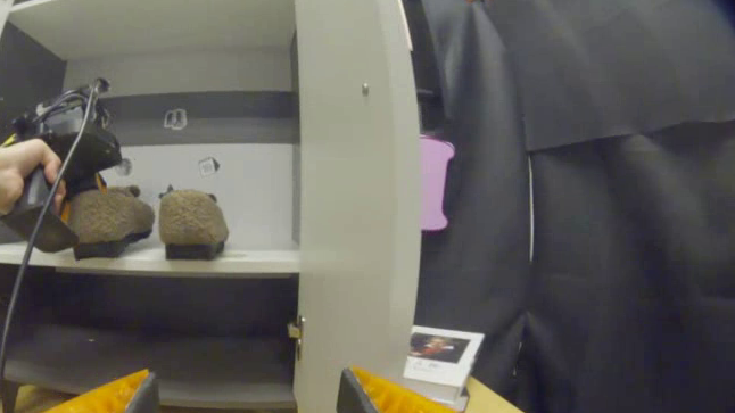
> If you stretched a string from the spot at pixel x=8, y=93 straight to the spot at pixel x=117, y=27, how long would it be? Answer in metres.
0.238 meters
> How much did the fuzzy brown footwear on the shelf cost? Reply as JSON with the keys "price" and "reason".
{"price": null, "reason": "I can't tell the price from the photo."}
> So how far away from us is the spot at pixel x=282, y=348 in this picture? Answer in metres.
0.545 meters
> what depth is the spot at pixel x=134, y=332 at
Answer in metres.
0.515 meters
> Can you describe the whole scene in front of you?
I see an open pale cabinet with a pair of fuzzy brown shoes or slippers on one of its shelves, and a hand at the left holding a black device with cables. To the right of the open door are dark hanging sheets, a pink-purple plastic item and a white book or box with a dark picture on it. The orange tips of my gripper show at the bottom.
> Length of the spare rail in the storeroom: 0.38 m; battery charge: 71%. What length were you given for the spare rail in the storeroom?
The spare rail in the storeroom is listed as 0.38 m long.
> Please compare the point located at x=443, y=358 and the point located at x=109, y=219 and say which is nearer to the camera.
The point located at x=109, y=219
